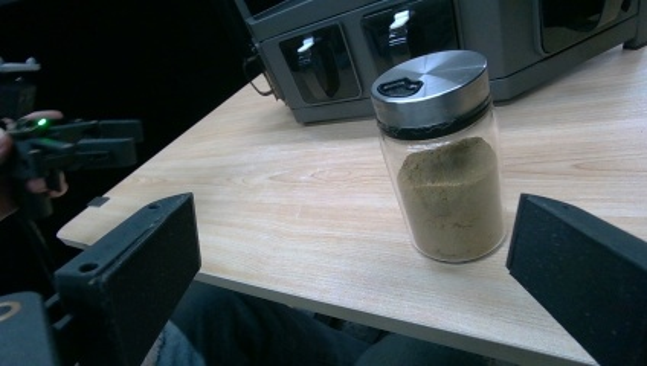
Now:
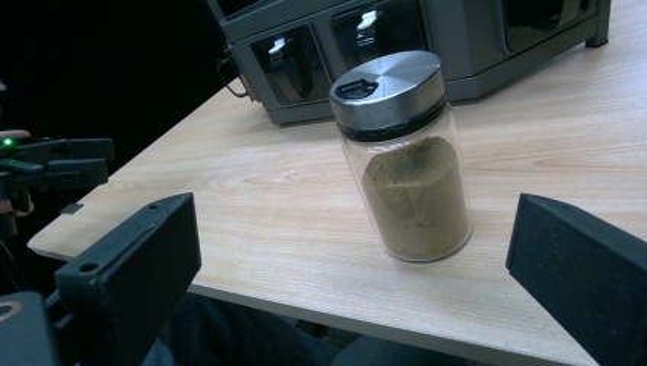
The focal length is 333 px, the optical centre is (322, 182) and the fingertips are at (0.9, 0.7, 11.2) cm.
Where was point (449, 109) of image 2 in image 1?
[492, 109]
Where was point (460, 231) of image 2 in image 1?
[496, 232]
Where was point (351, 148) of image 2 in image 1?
[390, 146]
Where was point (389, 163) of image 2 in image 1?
[426, 163]
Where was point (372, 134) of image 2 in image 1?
[416, 132]
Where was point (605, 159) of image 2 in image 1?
[646, 163]
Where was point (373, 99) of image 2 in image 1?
[418, 98]
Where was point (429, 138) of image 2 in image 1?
[468, 138]
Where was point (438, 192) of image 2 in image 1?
[478, 193]
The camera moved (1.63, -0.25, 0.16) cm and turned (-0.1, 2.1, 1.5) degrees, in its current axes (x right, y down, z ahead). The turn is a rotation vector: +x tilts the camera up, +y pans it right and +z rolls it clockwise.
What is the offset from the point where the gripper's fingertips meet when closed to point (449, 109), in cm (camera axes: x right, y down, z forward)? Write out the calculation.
Match in image 1: (492, 109)
Lens distortion: small
Corrected for the turn = (492, 109) rotated by (0.1, -2.1, -1.5) degrees = (475, 105)
Disparity in x = 475 - 449 = 26 px
Pixels from centre = 475 - 322 = 153 px
Depth = (focal length * move right - pixels from centre * move ahead) / disparity = (333 * 1.63 - 153 * 0.16) / 26 = (542.79 - 24.48) / 26 = 518.31 / 26 = 19.9 cm
Right of the camera = (x - centre x) * depth / focal length = (449 - 322) * 19.9 / 333 = 7.6 cm
Down from the camera = (y - centre y) * depth / focal length = (109 - 182) * 19.9 / 333 = -4.4 cm
Offset = (right, down, depth) - fingertips = (7.6, -4.4, 19.9) - (0.9, 0.7, 11.2) = (6.7, -5.1, 8.7) cm
Between the fingers? no
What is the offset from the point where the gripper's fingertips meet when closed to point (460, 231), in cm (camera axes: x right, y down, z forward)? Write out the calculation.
Match in image 1: (496, 232)
Lens distortion: small
Corrected for the turn = (496, 232) rotated by (0.1, -2.1, -1.5) degrees = (482, 226)
Disparity in x = 482 - 460 = 22 px
Pixels from centre = 482 - 322 = 160 px
Depth = (focal length * move right - pixels from centre * move ahead) / disparity = (333 * 1.63 - 160 * 0.16) / 22 = (542.79 - 25.6) / 22 = 517.19 / 22 = 23.5 cm
Right of the camera = (x - centre x) * depth / focal length = (460 - 322) * 23.5 / 333 = 9.7 cm
Down from the camera = (y - centre y) * depth / focal length = (231 - 182) * 23.5 / 333 = 3.5 cm
Offset = (right, down, depth) - fingertips = (9.7, 3.5, 23.5) - (0.9, 0.7, 11.2) = (8.8, 2.8, 12.3) cm
Between the fingers? no
